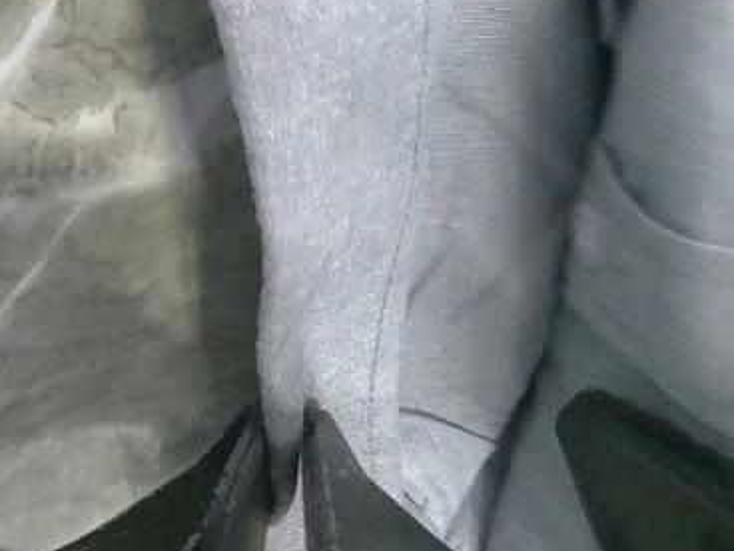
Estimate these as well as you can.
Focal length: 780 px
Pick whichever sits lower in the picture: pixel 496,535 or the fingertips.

Pixel 496,535 is lower in the picture.

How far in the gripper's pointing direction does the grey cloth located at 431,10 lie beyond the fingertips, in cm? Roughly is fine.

Roughly 4cm ahead of the tips.

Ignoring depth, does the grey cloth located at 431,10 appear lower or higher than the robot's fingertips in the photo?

The grey cloth located at 431,10 is higher in the photo.

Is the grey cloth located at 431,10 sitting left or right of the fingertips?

The grey cloth located at 431,10? right.

